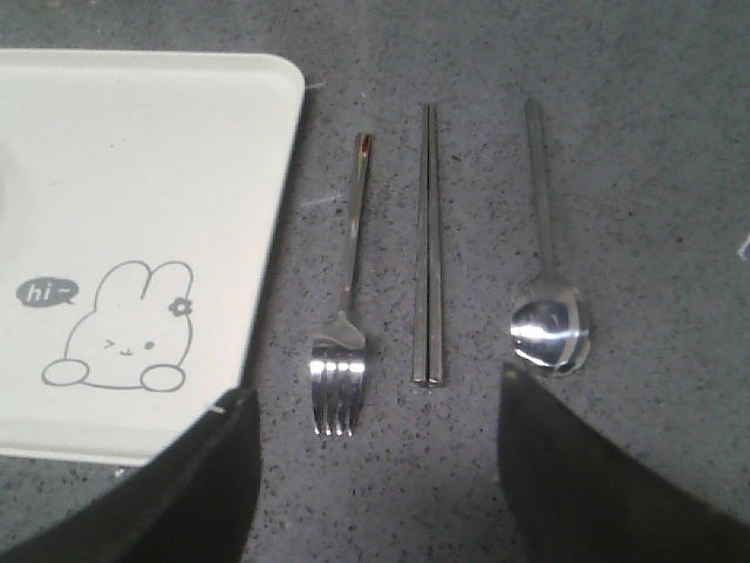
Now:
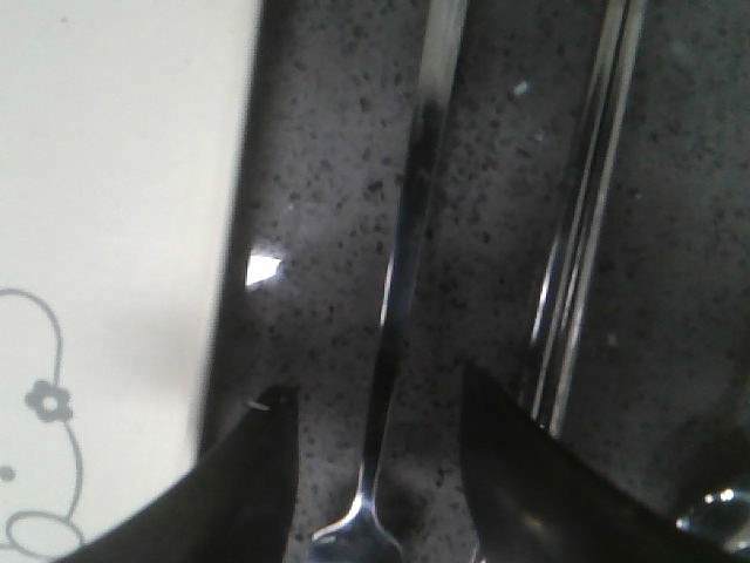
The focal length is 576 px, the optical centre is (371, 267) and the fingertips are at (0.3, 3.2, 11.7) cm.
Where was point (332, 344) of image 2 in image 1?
[323, 270]
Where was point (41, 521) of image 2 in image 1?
[163, 369]
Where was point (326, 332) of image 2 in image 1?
[320, 267]
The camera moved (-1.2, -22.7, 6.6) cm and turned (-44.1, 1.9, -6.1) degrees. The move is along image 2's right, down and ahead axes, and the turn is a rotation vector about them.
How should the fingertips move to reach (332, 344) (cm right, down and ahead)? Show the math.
In image 1: (323, 270)
Lens distortion: small
Corrected for the turn = (323, 270) rotated by (44.1, -1.9, 6.1) degrees = (311, -296)
Shift in y = -296 - 344 = -640 px
Pixels from centre = -296 - 267 = -563 px
Depth = (focal length · move down - pixels from centre · move ahead) / shift = (576 · (-22.7) - (-563) · 6.6) / (-640) = (-13075.2 - (-3715.8)) / (-640) = -9359.4 / (-640) = 14.6 cm
Right of the camera = (x - centre x) · depth / focal length = (332 - 371) · 14.6 / 576 = -1.0 cm
Down from the camera = (y - centre y) · depth / focal length = (344 - 267) · 14.6 / 576 = 2.0 cm
From the fingertips = (right, down, depth) - fingertips = (-1.0, 2.0, 14.6) - (0.3, 3.2, 11.7) = (-1.3, -1.2, 2.9) cm
Between the fingers? no
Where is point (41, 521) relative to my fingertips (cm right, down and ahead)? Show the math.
In image 1: (163, 369)
Lens distortion: small
Corrected for the turn = (163, 369) rotated by (44.1, -1.9, 6.1) degrees = (110, -157)
Shift in y = -157 - 521 = -678 px
Pixels from centre = -157 - 267 = -424 px
Depth = (focal length · move down - pixels from centre · move ahead) / shift = (576 · (-22.7) - (-424) · 6.6) / (-678) = (-13075.2 - (-2798.4)) / (-678) = -10276.8 / (-678) = 15.2 cm
Right of the camera = (x - centre x) · depth / focal length = (41 - 371) · 15.2 / 576 = -8.7 cm
Down from the camera = (y - centre y) · depth / focal length = (521 - 267) · 15.2 / 576 = 6.7 cm
From the fingertips = (right, down, depth) - fingertips = (-8.7, 6.7, 15.2) - (0.3, 3.2, 11.7) = (-9.0, 3.5, 3.5) cm
Between the fingers? no
